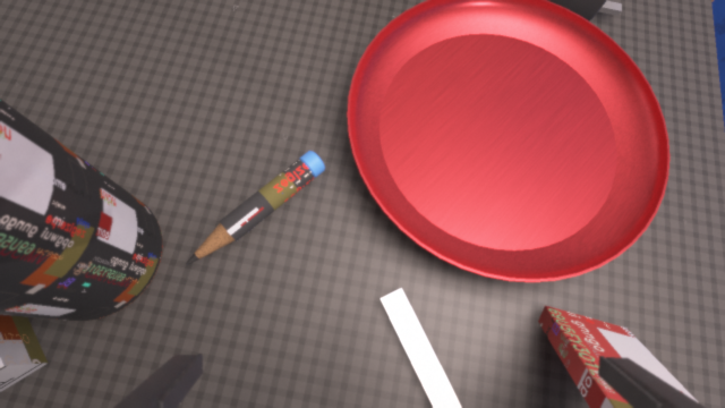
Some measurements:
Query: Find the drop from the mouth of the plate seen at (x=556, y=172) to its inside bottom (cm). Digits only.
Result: 1.6
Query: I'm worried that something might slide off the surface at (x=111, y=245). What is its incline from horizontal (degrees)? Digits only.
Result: 90
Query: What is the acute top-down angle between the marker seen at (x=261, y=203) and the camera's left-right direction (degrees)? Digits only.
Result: 43
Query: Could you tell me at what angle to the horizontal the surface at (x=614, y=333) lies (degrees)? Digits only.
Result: 56
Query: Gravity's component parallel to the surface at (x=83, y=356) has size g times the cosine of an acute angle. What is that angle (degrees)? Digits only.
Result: 90
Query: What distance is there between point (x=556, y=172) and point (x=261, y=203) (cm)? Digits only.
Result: 16.6
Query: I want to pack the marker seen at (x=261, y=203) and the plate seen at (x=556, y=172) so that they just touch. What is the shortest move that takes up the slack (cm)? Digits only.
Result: 1.8
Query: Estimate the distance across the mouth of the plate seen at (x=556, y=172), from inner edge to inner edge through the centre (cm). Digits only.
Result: 17.7
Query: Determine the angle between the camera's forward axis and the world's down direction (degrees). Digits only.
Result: 19
